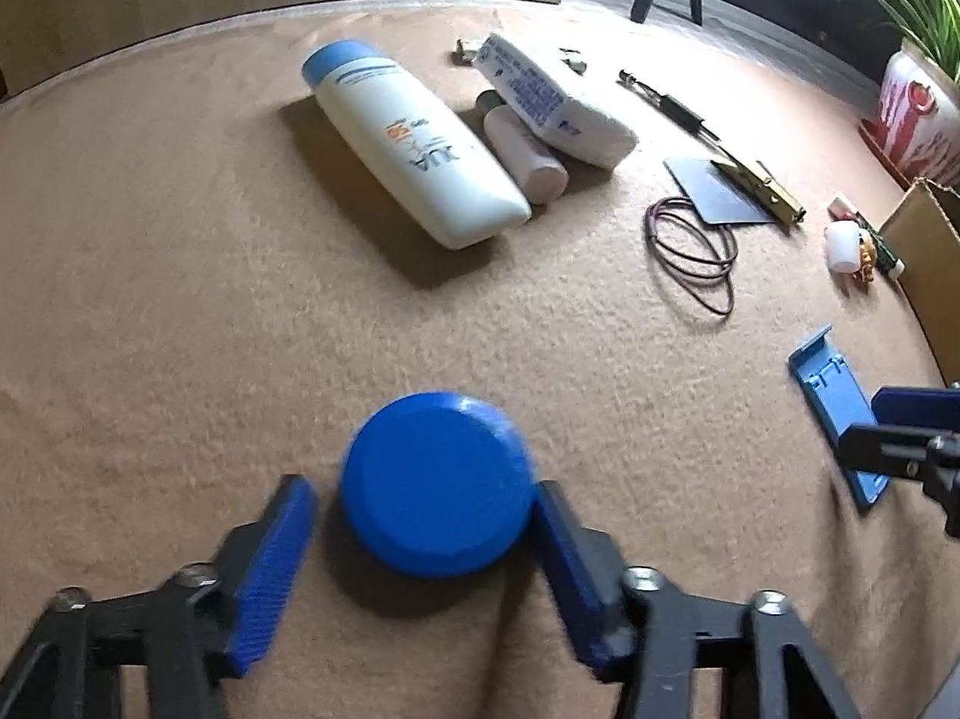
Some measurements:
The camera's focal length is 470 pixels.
How wide must the gripper open to fit around the blue lid at x=437, y=494?
[A] 31 millimeters
[B] 73 millimeters
[C] 48 millimeters
C

What distance separates the small white tube at x=529, y=160 from the camera?
[A] 167 millimeters
[B] 239 millimeters
A

How far back from the lens is the blue lid at x=437, y=494?
[A] 110 millimeters
[B] 156 millimeters
A

